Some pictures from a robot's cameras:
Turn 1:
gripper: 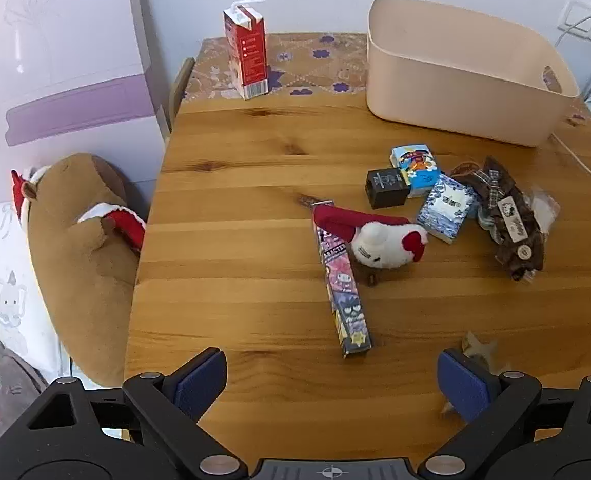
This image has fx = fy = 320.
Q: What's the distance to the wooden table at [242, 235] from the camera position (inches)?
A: about 14.5 in
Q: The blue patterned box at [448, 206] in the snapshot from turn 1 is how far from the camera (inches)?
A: about 13.6 in
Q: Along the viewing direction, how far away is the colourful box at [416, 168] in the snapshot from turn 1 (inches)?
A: about 14.6 in
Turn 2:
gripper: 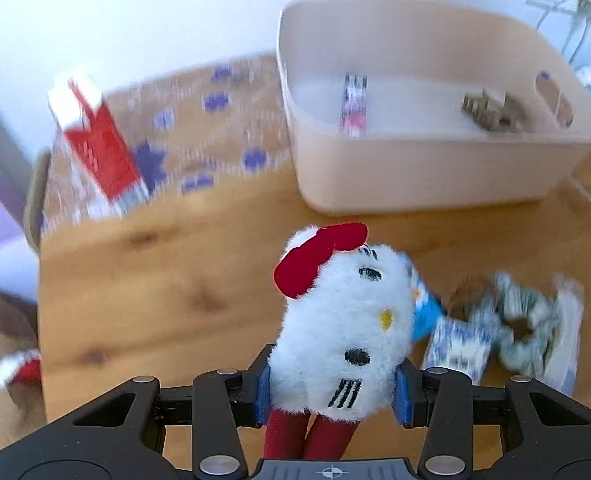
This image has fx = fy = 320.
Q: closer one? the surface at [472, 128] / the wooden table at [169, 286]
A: the wooden table at [169, 286]
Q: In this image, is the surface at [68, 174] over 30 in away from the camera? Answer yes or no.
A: no
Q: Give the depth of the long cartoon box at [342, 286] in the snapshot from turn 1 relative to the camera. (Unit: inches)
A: about 12.3 in
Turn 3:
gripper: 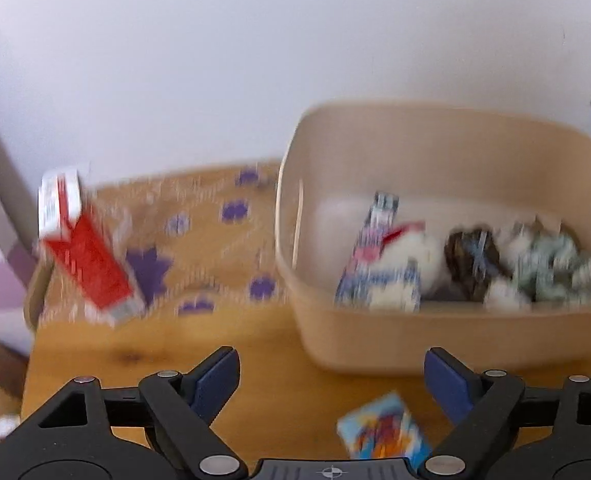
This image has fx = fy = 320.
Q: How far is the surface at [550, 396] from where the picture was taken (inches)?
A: about 2.5 in
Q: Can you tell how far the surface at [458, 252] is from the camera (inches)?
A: about 9.4 in
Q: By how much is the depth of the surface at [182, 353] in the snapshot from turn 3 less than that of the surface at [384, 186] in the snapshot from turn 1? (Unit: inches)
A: 4.3 in
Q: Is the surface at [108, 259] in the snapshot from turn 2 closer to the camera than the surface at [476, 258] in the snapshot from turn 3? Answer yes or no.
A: no
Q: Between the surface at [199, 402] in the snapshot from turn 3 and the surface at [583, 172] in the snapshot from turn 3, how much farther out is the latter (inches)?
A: about 5.0 in
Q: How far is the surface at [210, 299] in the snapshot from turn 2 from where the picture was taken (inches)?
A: about 10.3 in
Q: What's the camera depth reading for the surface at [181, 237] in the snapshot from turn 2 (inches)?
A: about 11.3 in
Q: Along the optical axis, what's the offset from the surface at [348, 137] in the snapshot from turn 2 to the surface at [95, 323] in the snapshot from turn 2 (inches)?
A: about 2.0 in
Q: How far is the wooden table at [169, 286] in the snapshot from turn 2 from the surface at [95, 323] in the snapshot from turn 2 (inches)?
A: about 3.3 in
